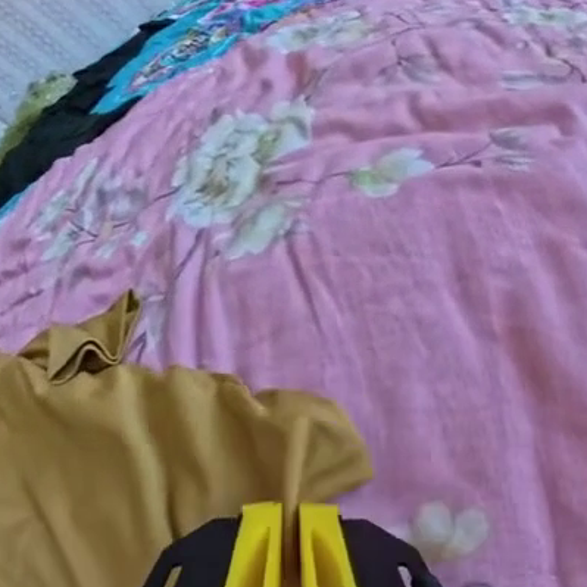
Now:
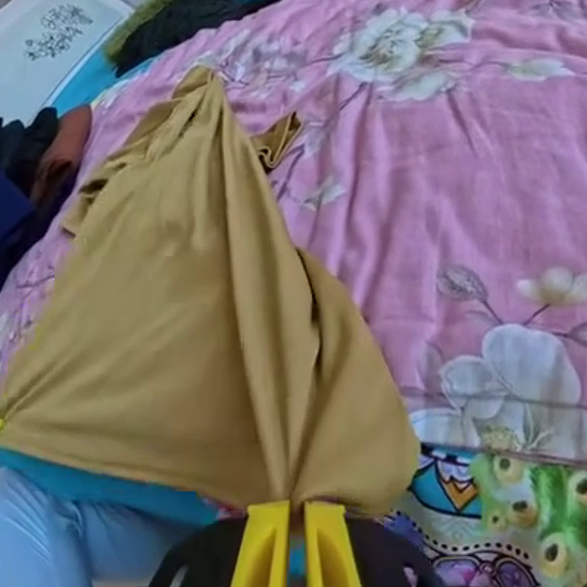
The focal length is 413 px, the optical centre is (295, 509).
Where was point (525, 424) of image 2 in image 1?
out of view
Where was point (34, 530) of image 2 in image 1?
out of view
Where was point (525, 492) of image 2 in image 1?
out of view
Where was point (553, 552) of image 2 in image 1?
out of view
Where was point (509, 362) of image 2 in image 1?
out of view
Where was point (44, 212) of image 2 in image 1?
out of view
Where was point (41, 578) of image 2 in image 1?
out of view
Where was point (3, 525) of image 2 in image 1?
out of view
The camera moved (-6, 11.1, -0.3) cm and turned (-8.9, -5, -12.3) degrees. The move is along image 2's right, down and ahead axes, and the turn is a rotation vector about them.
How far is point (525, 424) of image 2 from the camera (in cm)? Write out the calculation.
Match in image 1: out of view, so can't triangulate
Depth by eye ≈ 18.3 cm
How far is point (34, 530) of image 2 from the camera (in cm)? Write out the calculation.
Match in image 1: out of view, so can't triangulate
Depth by eye ≈ 44.8 cm
